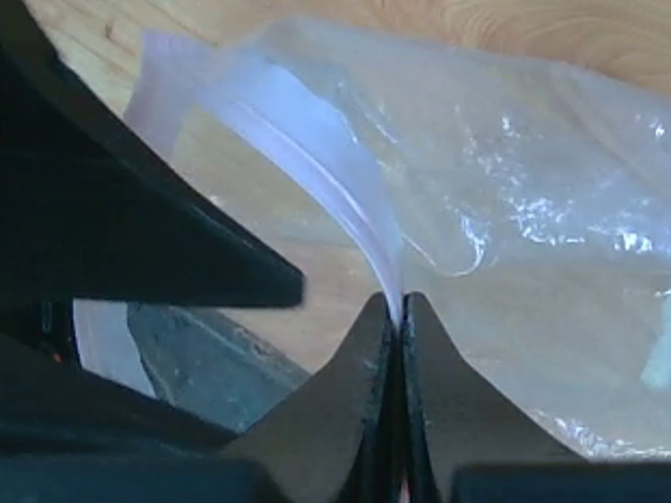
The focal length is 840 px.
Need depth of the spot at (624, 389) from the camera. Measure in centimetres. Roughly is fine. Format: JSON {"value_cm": 31}
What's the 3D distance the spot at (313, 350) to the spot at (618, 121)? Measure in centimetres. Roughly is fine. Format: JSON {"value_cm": 16}
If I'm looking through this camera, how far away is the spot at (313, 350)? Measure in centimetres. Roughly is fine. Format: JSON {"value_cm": 37}
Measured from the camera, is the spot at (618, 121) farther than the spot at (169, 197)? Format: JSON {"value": true}
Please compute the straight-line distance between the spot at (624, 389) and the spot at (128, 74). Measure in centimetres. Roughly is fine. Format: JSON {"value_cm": 28}
